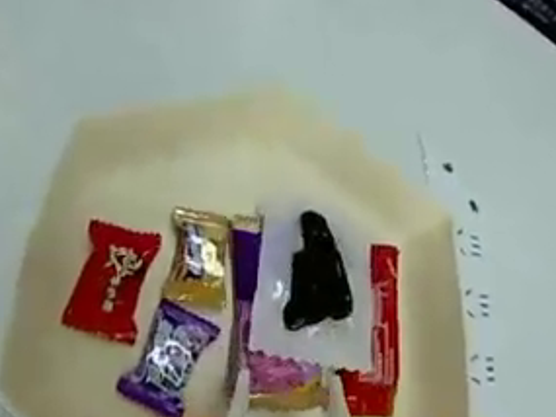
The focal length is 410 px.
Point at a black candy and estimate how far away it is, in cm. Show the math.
Position in the image: (311, 271)
Endpoints: (291, 270), (346, 270)
Size in pixels = 346 - 291 = 55 px
Real size ~ 2.3 cm
Depth = focal length * real size / size in pixels = 410 * 2.3 / 55 = 17.1 cm
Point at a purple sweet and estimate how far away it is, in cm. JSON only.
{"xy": [166, 357], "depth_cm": 15.0}
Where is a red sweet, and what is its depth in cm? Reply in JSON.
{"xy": [114, 279], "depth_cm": 15.0}
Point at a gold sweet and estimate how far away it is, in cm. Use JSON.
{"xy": [199, 252], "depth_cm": 17.3}
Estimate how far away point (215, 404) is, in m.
0.153
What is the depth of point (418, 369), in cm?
18.9
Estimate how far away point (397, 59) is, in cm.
32.6
